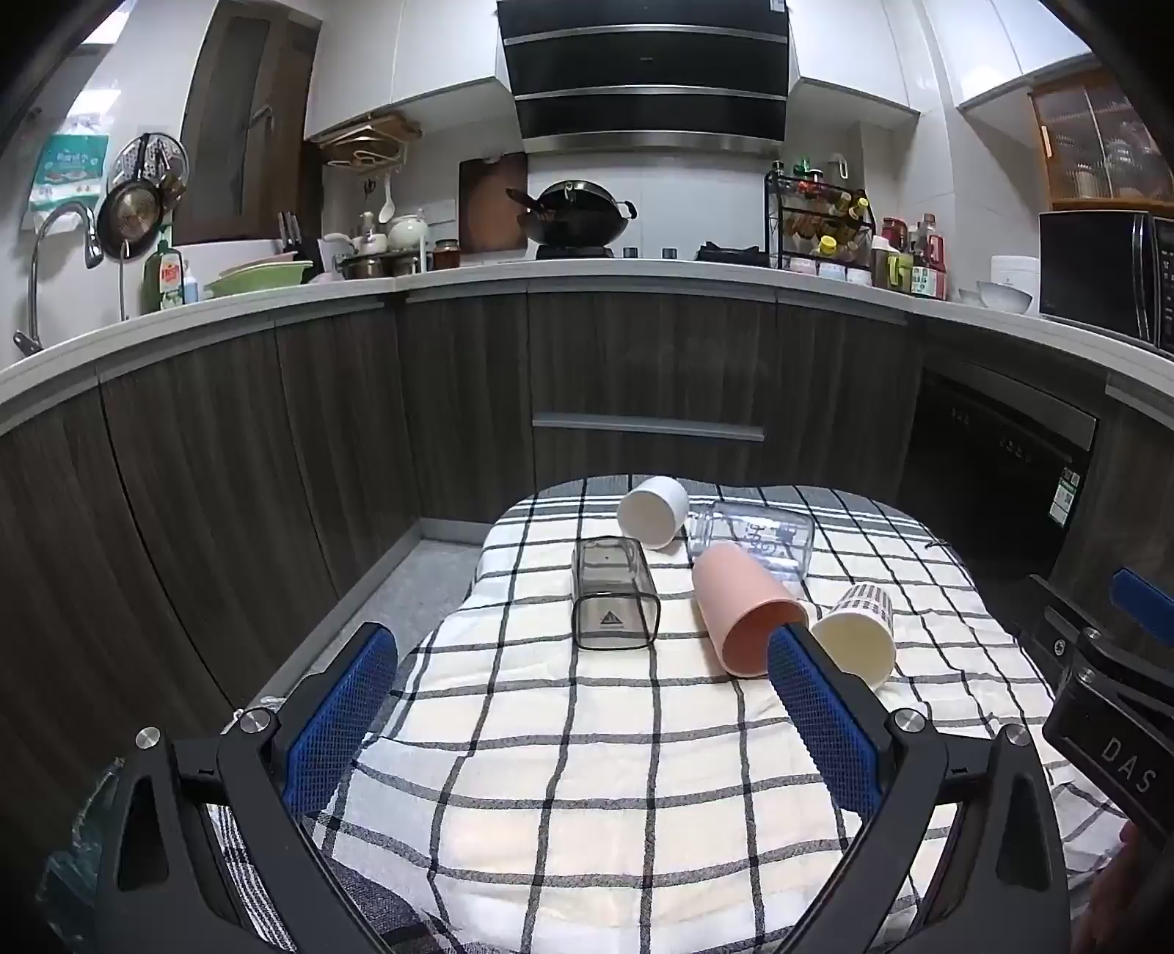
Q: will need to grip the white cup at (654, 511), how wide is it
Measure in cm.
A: 8.0
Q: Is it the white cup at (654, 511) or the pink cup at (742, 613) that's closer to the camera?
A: pink cup
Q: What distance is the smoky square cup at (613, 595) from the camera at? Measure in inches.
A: 16.0
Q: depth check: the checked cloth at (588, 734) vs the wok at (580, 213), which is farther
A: wok
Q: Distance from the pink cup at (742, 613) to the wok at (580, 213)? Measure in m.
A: 1.150
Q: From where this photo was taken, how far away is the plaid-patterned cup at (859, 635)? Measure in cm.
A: 26.9
